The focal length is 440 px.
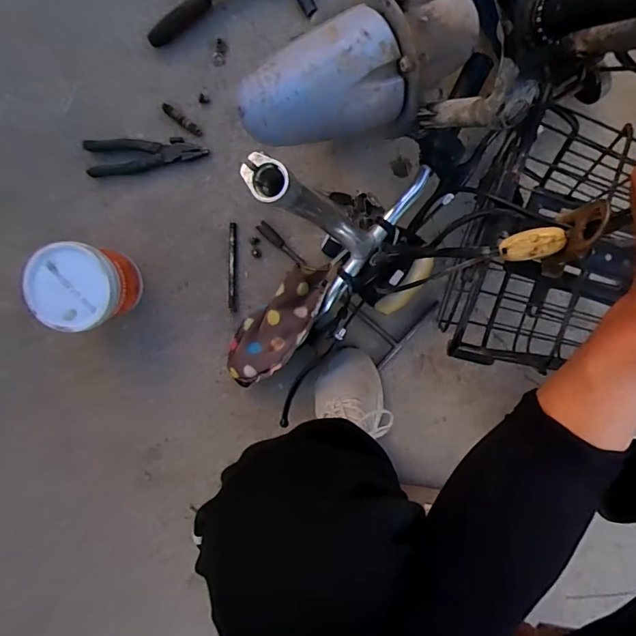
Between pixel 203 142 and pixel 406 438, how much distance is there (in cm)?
58.0

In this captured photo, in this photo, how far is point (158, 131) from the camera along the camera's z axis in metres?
0.688

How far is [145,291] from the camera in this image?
693mm

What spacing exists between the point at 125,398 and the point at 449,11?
2.393 feet

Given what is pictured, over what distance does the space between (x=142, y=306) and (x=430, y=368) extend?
46.9 cm

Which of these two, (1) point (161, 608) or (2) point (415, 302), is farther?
(1) point (161, 608)

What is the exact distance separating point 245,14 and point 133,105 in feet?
0.724

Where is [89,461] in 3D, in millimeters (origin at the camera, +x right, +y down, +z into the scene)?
(-410, 257, 784)

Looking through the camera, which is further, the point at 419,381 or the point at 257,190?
the point at 419,381

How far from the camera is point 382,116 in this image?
0.442m

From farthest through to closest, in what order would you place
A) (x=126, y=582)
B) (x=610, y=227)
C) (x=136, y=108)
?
(x=126, y=582) → (x=136, y=108) → (x=610, y=227)

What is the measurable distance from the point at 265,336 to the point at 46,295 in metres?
0.304

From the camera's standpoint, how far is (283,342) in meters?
0.641

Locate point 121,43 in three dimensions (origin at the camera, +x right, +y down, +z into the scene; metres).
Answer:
(-0.310, -0.434, 0.692)

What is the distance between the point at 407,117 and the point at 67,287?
50.3 centimetres

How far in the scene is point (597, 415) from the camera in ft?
0.804

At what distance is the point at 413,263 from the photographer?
587mm

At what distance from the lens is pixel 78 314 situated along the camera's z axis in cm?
61.2

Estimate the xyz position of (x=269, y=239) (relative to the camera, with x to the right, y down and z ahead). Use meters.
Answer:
(-0.077, -0.123, 0.689)

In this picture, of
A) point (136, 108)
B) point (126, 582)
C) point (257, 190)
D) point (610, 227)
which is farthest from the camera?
point (126, 582)

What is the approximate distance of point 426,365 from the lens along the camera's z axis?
716mm

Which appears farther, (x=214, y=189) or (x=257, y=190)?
(x=214, y=189)

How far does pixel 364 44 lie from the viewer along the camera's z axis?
40.2 centimetres
